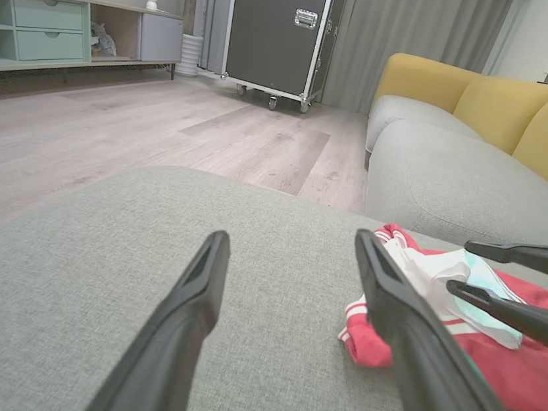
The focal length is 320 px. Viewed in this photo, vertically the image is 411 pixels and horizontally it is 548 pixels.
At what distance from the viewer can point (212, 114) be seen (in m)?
2.123

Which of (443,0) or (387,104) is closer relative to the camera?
(387,104)

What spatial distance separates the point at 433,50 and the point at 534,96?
1.989 m

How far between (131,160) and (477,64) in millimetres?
3295

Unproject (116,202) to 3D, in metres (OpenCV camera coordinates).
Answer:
(-0.169, -0.003, 0.355)

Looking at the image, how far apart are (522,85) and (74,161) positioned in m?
2.088

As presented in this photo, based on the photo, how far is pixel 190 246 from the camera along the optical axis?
0.973 ft

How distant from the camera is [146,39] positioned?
2.308 m

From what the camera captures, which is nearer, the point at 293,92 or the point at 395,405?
the point at 395,405

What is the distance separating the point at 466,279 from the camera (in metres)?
0.231

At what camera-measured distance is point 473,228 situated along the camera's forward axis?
588 mm

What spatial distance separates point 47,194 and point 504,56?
3.316m

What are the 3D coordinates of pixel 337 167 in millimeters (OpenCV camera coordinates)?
(351, -207, 1753)

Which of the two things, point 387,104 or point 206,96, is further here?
point 206,96

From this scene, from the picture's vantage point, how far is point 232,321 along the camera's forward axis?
0.743ft

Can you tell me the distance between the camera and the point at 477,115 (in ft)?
6.343

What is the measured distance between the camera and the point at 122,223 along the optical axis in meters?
0.315

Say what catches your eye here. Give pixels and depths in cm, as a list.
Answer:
- sideboard (0, 29): 149.4 cm
- black wheeled case (276, 24): 235.8 cm
- garment (500, 371): 20.8 cm
